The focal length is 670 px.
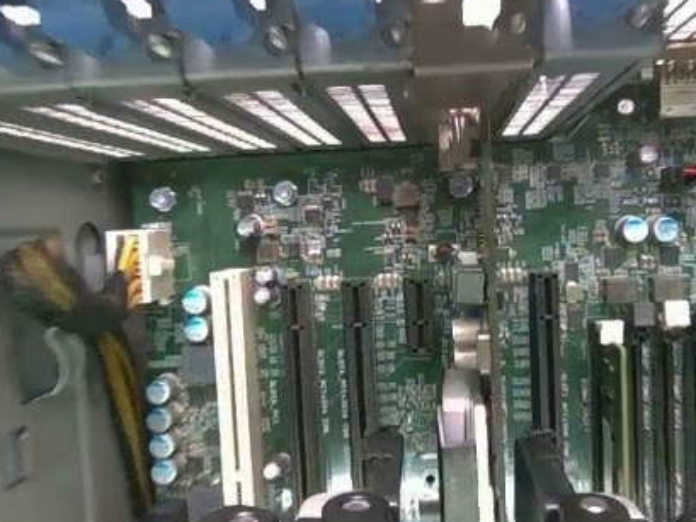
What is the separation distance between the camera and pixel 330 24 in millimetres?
107

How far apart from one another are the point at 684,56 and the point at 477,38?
0.108 m

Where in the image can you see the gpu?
[462,480]

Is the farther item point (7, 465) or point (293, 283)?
point (293, 283)

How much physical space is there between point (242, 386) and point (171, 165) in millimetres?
78

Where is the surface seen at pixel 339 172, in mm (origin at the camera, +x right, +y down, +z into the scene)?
(-2, -29, 224)

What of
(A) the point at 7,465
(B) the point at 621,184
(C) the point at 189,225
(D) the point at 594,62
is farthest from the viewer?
(C) the point at 189,225

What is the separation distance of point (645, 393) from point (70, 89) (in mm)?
186

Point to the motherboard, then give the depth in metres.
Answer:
(681, 283), 0.205 metres

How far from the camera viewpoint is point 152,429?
23.2 centimetres

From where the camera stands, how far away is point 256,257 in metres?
0.229

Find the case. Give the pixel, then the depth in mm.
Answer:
(17,352), 183 mm

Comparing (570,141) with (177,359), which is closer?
(570,141)

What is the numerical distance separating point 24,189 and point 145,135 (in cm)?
3.7

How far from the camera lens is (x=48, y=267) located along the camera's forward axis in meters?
0.169

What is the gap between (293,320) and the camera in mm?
224

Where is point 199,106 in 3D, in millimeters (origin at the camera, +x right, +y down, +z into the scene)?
(-30, -32, 142)

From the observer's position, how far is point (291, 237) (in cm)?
22.7

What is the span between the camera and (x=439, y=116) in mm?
160

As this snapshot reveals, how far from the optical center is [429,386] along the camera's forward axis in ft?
0.729
